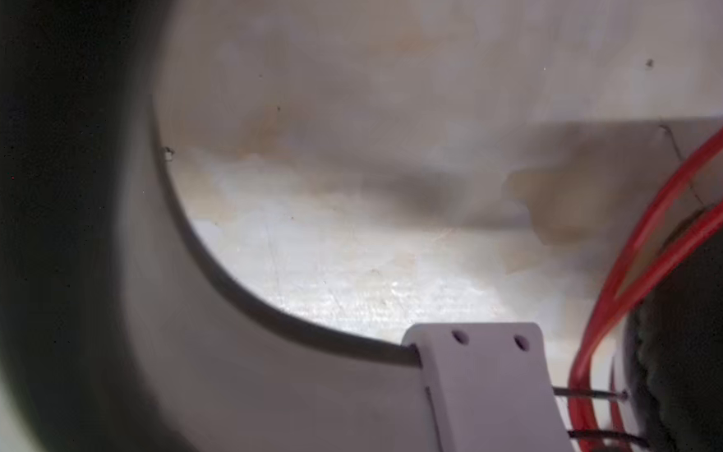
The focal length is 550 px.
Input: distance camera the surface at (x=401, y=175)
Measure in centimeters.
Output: 15.8 cm.
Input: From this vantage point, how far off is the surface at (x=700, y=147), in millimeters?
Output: 168 mm.
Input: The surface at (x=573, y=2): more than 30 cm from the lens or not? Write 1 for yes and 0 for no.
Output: 0
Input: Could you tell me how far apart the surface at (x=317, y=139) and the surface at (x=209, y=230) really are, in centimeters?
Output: 3.9 cm.
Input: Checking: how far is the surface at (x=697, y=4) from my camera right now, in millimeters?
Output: 154 mm.
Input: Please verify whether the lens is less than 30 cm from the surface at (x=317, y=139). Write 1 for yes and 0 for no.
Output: 1
